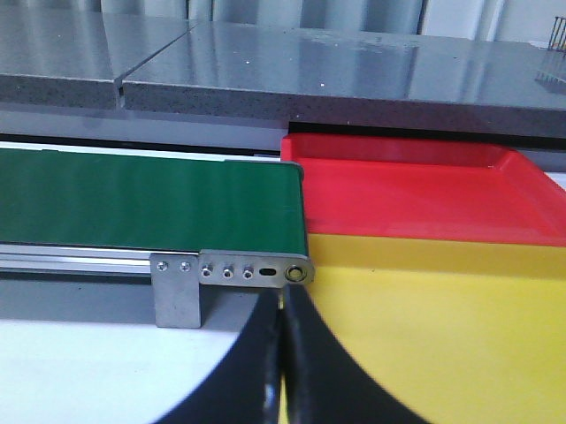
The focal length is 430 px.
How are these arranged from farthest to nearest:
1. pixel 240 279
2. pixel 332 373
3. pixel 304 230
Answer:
pixel 304 230 > pixel 240 279 > pixel 332 373

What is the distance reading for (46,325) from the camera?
1.072 ft

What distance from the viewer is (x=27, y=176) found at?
38.2 cm

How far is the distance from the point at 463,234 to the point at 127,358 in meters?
0.30

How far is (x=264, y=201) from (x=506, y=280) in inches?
9.11

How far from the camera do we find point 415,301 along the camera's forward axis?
14.45 inches

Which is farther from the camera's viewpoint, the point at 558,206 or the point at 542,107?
the point at 542,107

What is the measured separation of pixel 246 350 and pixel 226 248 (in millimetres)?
226

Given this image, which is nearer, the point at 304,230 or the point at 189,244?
the point at 189,244

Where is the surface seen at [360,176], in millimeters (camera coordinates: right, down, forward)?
(105, -34, 573)

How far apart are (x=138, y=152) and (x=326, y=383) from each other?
22.80 inches

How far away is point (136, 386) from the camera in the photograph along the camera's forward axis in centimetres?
28.6

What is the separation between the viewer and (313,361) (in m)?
0.08

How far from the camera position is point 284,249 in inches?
12.12

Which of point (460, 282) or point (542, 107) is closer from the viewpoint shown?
point (460, 282)

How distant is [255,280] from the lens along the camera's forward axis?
0.31m

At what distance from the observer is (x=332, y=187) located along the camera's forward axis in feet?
1.77

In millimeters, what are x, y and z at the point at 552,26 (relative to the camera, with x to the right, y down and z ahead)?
(684, -440, 1102)

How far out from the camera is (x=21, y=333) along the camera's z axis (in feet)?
1.05

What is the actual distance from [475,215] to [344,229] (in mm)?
190

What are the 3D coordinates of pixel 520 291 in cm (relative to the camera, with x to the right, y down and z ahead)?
(21.1, 7.9, 38.7)

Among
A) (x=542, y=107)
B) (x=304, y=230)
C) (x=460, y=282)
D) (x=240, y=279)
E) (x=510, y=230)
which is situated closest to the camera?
(x=240, y=279)

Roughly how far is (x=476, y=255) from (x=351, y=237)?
115 mm
